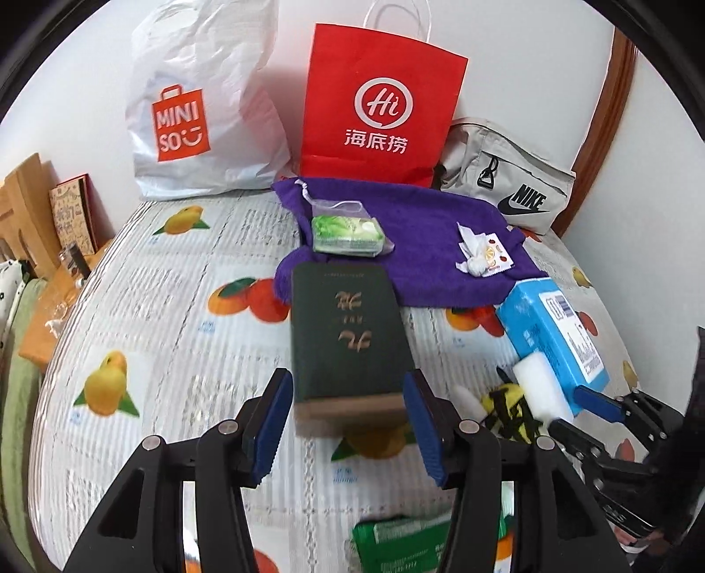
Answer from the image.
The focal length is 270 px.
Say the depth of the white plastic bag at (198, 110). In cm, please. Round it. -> 22 centimeters.
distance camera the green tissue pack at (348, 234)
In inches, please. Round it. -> 11 inches.
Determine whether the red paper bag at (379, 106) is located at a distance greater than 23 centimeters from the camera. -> Yes.
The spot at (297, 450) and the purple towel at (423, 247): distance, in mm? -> 287 millimeters.
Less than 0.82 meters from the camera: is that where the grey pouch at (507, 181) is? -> Yes.
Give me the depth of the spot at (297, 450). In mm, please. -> 176 millimeters.
